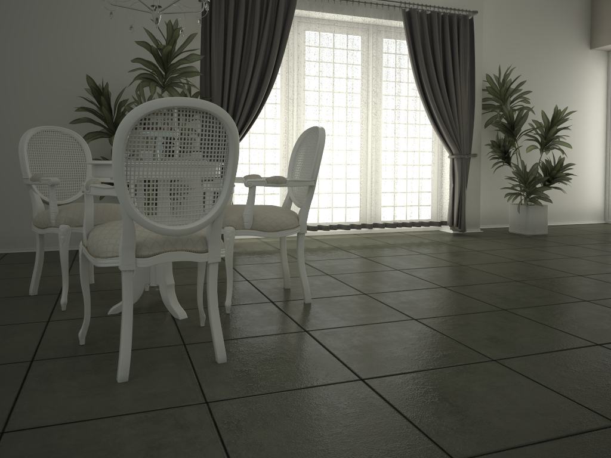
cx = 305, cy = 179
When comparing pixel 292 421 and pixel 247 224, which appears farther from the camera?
pixel 247 224

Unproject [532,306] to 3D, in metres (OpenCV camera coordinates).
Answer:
(1.32, 0.74, 3.07)

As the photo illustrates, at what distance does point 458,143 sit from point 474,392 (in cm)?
450

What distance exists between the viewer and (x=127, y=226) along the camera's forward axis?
1.96 metres

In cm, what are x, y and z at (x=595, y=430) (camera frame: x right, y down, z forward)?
(90, 78, 163)

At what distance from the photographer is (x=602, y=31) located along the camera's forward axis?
24.1ft

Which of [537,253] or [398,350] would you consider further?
[537,253]

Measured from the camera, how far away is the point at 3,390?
1.88 meters

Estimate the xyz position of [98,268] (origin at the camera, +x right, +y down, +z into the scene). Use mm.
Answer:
(-1616, 695, 4117)

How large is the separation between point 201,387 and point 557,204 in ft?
22.1

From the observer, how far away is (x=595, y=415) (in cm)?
172

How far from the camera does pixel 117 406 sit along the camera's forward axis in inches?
69.5

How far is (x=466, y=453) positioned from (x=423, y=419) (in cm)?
21

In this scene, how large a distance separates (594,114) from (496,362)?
260 inches

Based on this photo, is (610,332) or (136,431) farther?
(610,332)

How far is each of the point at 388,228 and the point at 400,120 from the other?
52.3 inches

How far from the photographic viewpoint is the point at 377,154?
6.07m

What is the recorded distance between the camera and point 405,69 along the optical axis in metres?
6.11

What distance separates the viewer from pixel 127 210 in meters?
1.93

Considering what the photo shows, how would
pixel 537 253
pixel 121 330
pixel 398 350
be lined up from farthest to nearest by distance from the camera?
pixel 537 253 → pixel 398 350 → pixel 121 330

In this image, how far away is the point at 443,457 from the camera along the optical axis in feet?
4.82

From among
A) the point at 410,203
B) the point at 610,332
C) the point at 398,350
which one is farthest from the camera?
the point at 410,203

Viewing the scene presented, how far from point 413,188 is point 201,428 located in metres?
4.93
